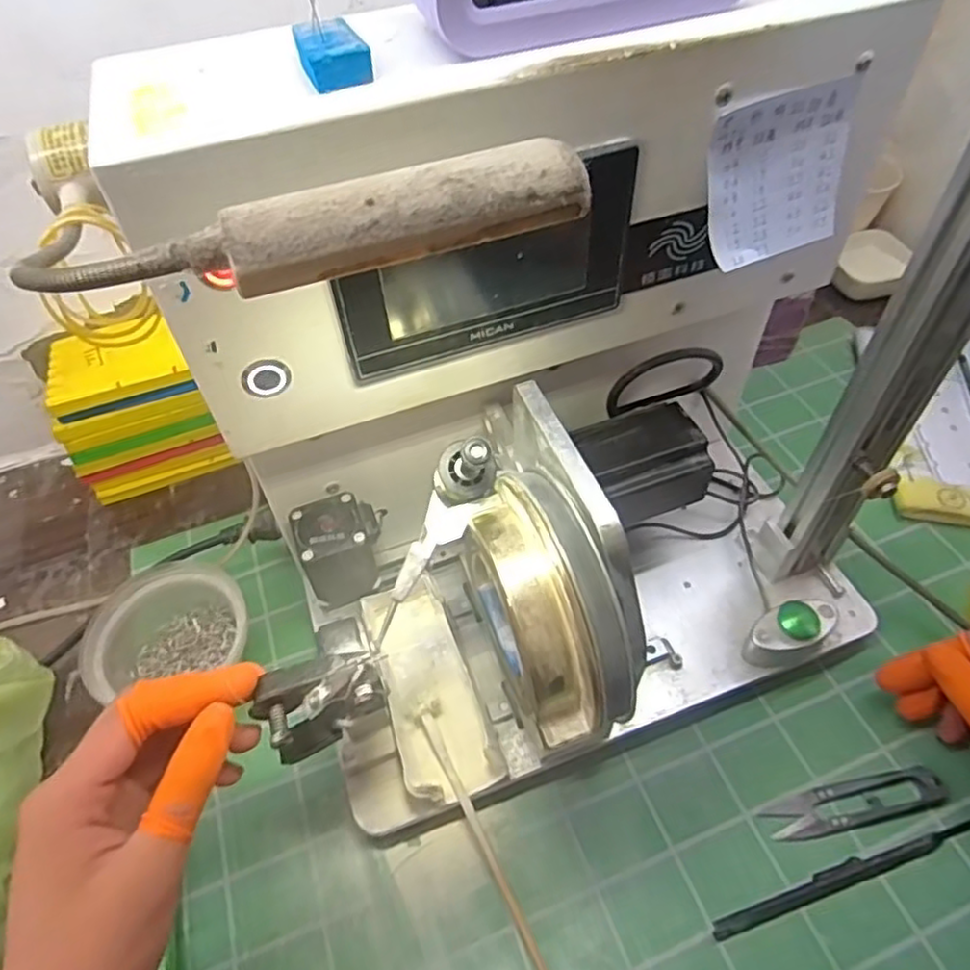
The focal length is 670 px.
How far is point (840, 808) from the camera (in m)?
0.372
